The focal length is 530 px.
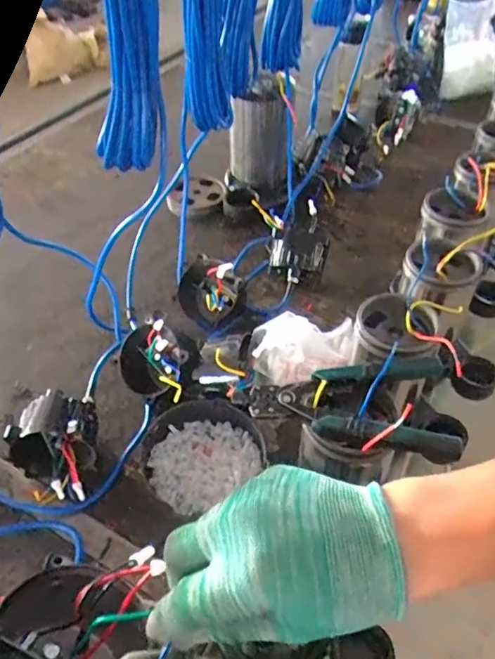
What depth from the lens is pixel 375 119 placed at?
1243 millimetres

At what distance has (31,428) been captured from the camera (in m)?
0.59

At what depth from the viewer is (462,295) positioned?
24.63 inches

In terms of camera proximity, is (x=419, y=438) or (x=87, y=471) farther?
(x=87, y=471)

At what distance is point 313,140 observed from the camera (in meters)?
1.01

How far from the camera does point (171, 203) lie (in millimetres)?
1028

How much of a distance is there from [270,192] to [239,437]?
0.53 meters

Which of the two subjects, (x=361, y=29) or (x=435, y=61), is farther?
(x=435, y=61)

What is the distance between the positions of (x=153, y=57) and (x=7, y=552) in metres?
0.54

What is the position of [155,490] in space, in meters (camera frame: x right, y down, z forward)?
(-0.107, 0.186, 0.612)

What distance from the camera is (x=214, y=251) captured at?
0.98 m

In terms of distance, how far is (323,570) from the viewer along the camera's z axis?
26.0cm

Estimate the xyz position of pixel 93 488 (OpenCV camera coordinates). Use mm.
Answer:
(-181, 187, 620)

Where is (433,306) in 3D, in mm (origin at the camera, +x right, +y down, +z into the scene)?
(200, -25, 570)

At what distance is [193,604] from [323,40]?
1.60 meters

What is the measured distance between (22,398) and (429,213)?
0.60 meters

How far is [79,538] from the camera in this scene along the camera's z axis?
1.934 feet

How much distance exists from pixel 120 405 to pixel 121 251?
27.8 centimetres

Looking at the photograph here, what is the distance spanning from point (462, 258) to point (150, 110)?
1.316 feet

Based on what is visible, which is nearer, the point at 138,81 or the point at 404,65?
the point at 138,81

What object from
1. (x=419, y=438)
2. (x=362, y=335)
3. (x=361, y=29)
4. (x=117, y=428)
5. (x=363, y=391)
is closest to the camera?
(x=419, y=438)

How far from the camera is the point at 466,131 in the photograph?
1239 mm

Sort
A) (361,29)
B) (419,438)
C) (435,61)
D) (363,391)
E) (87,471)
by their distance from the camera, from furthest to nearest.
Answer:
(435,61)
(361,29)
(87,471)
(363,391)
(419,438)
